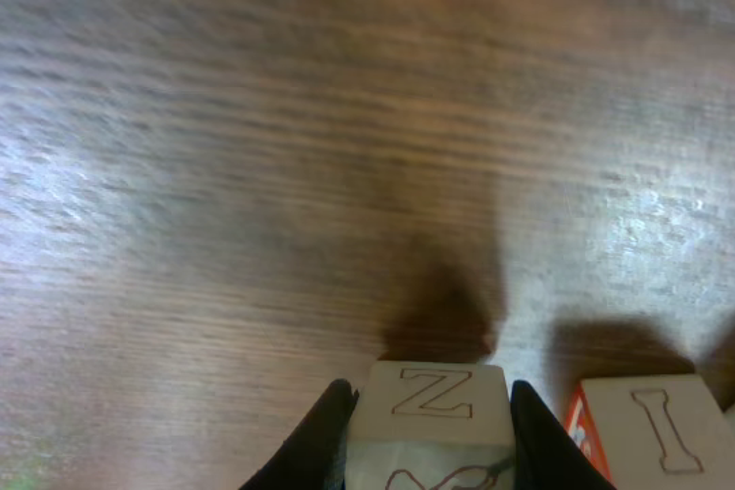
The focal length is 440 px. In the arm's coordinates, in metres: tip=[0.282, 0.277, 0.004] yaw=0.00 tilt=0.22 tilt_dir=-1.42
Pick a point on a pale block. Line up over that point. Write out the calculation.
Pale block: pixel (430, 433)
Spot straight below the gripper: (426, 357)
Offset right in the image ~ 0.000 m
Offset up in the image ~ 0.010 m, ignoring height (the point only appears below the landing spot because of the viewpoint)
Image right, in the arm's axes = (cos(yaw), sin(yaw)) = (cos(0.00), sin(0.00)) = (1.000, 0.000)
Image up, in the arm's axes = (-sin(yaw), cos(yaw)) = (0.000, 1.000)
Move = offset right * image right + offset up * image up = 0.000 * (1.000, 0.000) + 0.010 * (0.000, 1.000) = (0.000, 0.010) m
New position = tip + move = (0.282, 0.277) + (0.000, 0.010) = (0.282, 0.287) m
Length of the move = sqrt(0.000**2 + 0.010**2) = 0.010 m
Lined up to begin with (within 0.02 m)? 0.010 < 0.02, so yes
